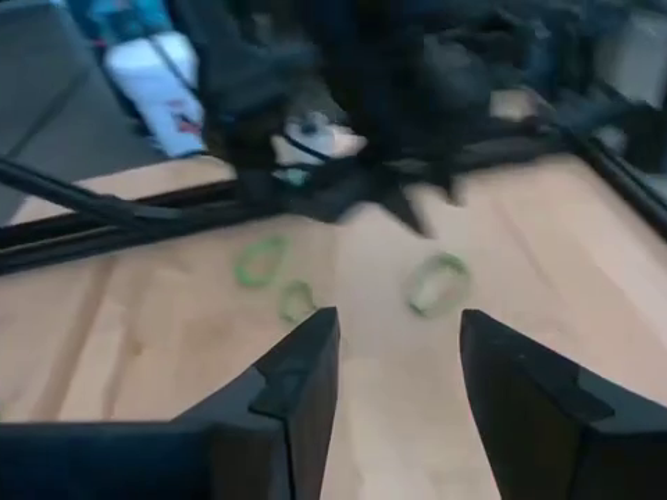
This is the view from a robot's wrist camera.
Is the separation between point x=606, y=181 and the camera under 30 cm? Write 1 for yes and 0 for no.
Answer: 0
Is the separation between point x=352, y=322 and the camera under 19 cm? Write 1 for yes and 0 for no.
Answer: 0
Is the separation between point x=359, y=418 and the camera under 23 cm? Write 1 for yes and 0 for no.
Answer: 0
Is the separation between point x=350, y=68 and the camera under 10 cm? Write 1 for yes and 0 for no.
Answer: 0
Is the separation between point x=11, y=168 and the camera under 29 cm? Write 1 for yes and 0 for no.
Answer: 0
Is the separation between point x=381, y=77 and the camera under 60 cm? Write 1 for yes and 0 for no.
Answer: 1
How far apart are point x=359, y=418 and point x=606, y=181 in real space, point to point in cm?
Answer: 35.9
